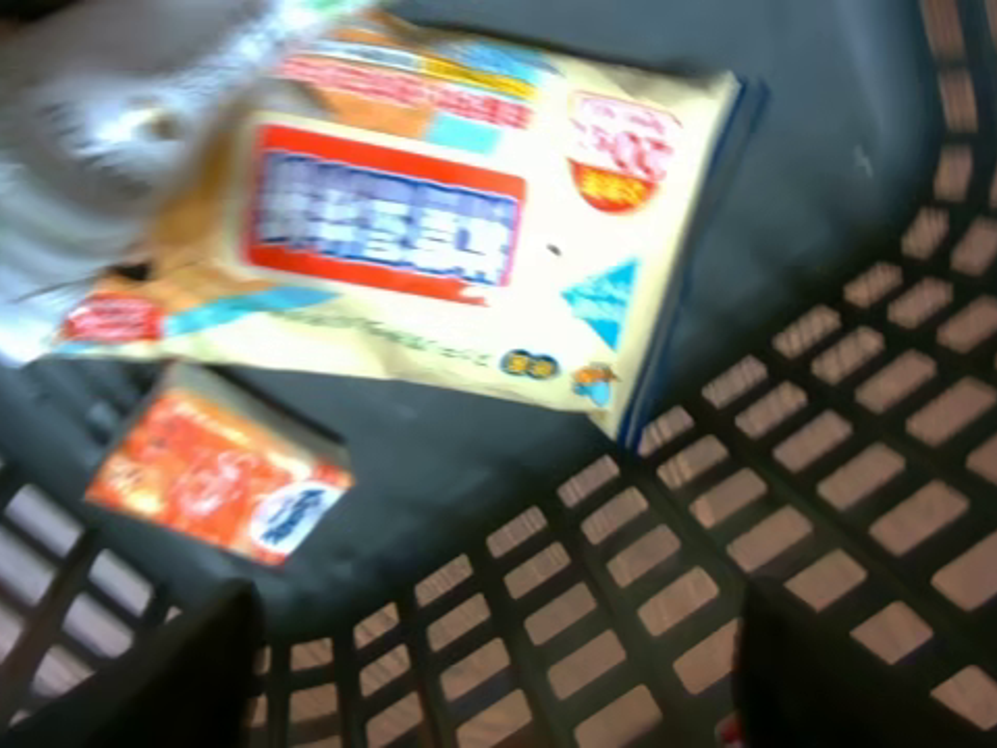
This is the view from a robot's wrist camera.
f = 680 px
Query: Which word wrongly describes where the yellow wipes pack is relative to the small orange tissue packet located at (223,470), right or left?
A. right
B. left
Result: B. left
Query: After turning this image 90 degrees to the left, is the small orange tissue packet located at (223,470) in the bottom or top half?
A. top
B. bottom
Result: B. bottom
